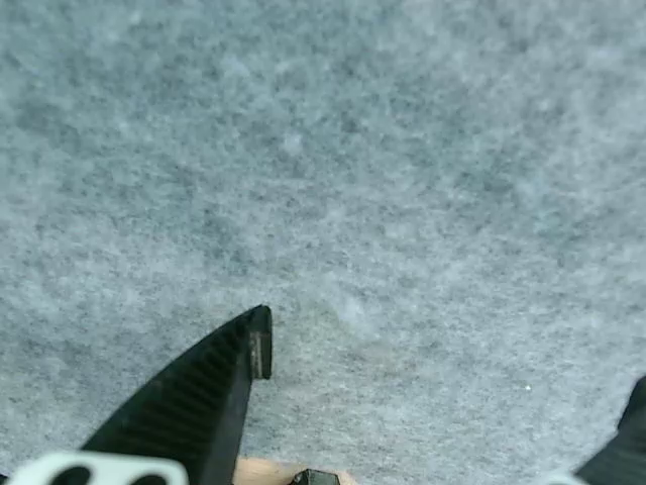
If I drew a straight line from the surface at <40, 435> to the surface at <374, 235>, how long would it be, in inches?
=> ~6 in
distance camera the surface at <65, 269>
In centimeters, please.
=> ~13 cm
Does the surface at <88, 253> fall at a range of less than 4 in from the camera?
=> no
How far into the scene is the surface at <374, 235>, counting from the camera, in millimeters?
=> ~124 mm
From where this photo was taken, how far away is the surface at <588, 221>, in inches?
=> ~5 in
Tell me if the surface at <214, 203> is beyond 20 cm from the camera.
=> no
